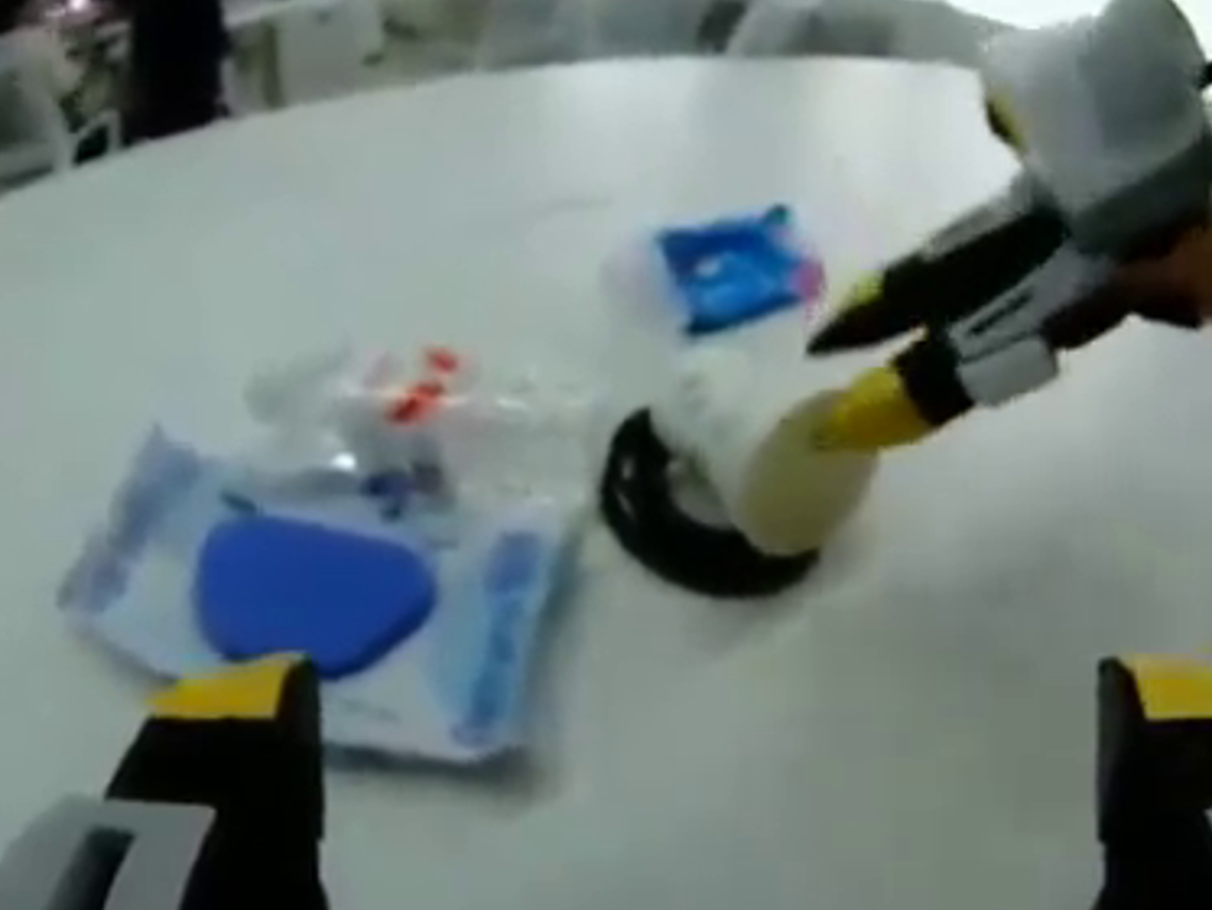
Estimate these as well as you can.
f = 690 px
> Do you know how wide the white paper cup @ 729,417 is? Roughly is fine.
5 centimetres.
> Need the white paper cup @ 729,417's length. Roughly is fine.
10 centimetres.
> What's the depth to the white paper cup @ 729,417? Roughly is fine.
26 centimetres.
